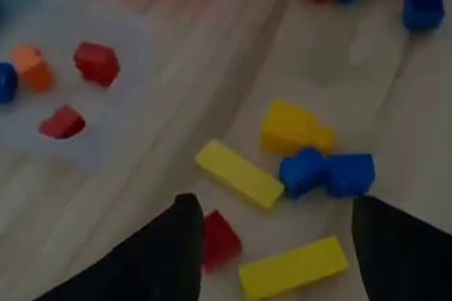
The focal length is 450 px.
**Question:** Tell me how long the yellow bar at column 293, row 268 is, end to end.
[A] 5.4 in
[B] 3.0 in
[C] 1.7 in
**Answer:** B

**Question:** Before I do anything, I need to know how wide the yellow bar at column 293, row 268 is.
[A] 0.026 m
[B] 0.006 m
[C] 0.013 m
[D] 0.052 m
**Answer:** A

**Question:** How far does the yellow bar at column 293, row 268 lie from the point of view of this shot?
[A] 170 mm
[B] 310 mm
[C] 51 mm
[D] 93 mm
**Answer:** B

